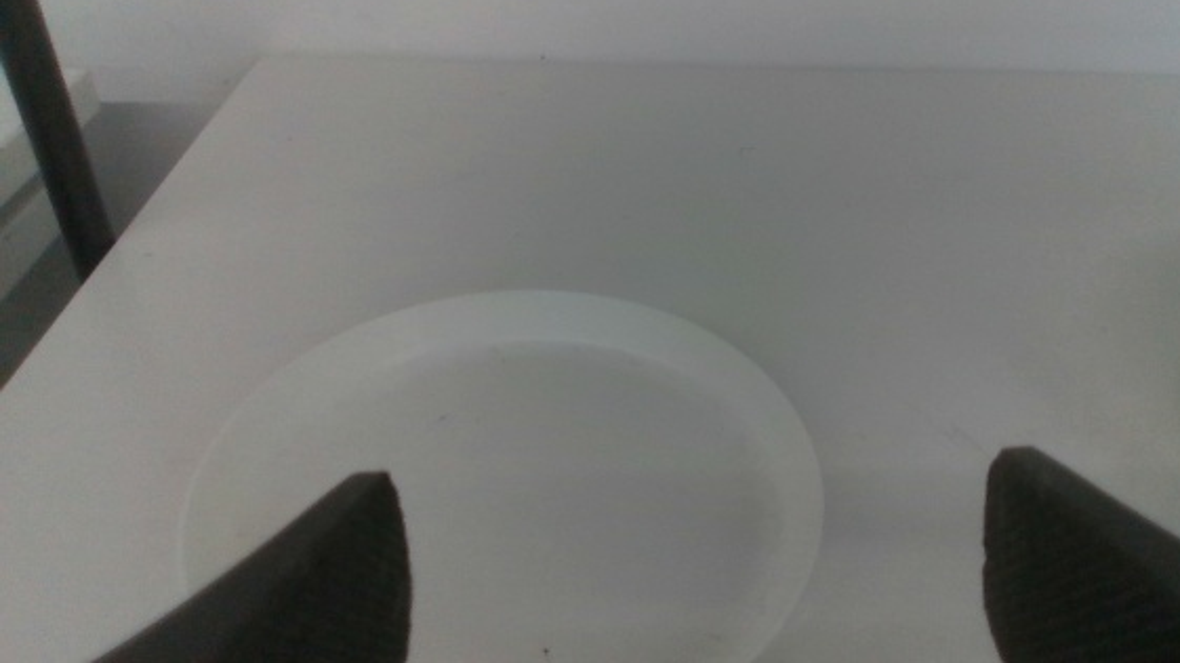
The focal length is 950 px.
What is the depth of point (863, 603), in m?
0.289
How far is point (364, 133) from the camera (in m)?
0.541
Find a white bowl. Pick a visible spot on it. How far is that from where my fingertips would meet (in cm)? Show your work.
Where the fingertips would meet: at (704, 532), depth ≈ 11.9 cm
White bowl: at (505, 464), depth ≈ 33.0 cm
Forward = object depth - fingertip depth = 33.0 - 11.9 = 21.1 cm
Right of the fingertips ≈ -6.2 cm
Down from the fingertips ≈ 3.1 cm
Straight-line distance = sqrt(forward^2 + right^2 + down^2) = sqrt(21.1^2 + (-6.2)^2 + 3.1^2) = 22.2 cm
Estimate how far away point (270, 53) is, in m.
0.624
